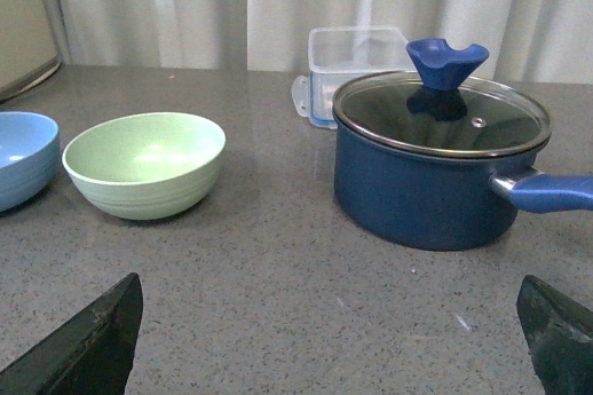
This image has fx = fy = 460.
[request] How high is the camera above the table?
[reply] 22.5 centimetres
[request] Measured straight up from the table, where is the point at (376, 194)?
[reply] 4.1 centimetres
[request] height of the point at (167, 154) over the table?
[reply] 2.1 centimetres
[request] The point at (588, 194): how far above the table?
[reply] 8.9 centimetres
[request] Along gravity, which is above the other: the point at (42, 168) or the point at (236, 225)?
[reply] The point at (42, 168)
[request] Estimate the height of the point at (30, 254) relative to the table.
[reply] 0.0 centimetres
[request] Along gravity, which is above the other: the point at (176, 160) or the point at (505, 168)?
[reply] The point at (505, 168)
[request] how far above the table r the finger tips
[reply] 15.5 centimetres
